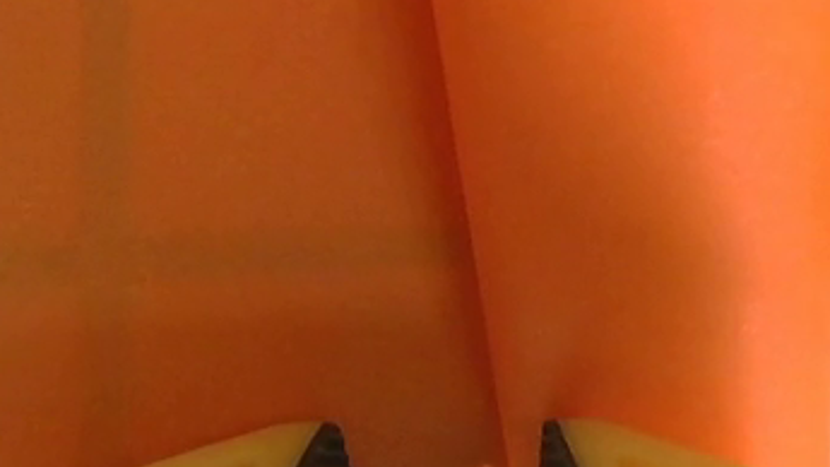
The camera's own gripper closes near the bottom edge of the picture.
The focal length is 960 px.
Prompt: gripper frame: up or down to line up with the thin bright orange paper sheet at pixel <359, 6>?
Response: up

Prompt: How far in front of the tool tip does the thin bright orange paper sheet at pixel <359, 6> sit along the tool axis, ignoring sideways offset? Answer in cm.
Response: 1.3 cm

